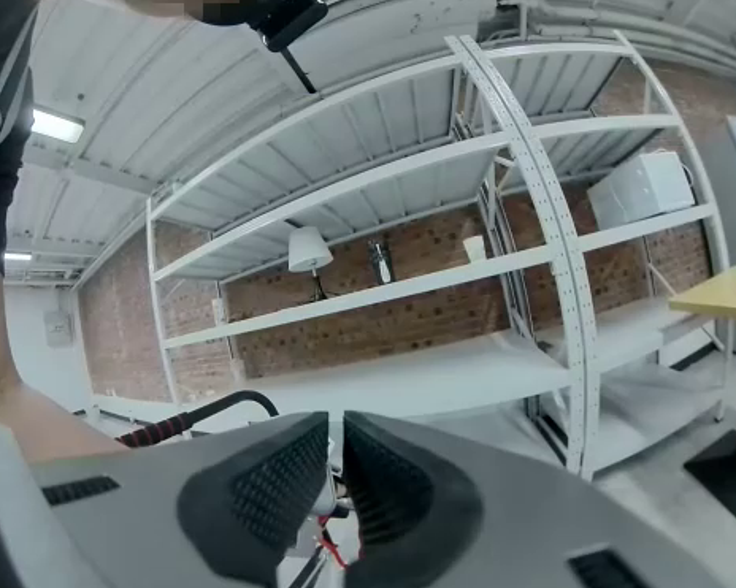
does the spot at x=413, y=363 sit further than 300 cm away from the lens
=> No.
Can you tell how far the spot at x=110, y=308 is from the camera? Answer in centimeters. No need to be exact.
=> Approx. 247 cm.
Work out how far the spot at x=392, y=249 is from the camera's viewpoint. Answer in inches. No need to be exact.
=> Approx. 61 in.
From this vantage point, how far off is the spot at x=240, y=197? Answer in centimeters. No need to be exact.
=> Approx. 145 cm.
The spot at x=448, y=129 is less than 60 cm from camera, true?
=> No.
